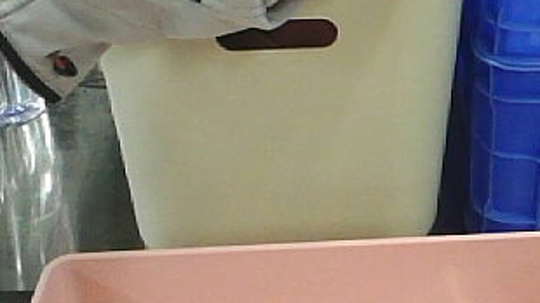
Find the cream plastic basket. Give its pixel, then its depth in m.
(352, 136), 0.586 m
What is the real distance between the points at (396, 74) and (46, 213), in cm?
34.2
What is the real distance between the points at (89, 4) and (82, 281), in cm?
17.3
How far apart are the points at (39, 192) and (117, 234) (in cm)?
10.0
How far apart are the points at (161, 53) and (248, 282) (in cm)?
15.3
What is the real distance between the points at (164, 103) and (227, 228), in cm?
11.1
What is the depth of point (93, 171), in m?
0.758
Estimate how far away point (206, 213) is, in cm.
60.6
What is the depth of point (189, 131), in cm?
57.3
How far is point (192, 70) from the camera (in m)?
0.551
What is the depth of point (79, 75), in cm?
48.4
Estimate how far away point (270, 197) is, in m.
0.605
